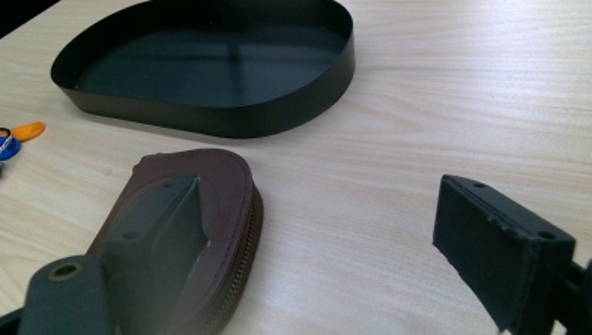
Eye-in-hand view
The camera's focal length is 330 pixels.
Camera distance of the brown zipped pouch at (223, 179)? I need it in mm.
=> 178 millimetres
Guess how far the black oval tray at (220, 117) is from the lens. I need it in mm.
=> 221 millimetres
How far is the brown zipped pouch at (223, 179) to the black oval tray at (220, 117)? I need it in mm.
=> 60 millimetres
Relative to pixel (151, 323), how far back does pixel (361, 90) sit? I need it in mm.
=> 173 millimetres
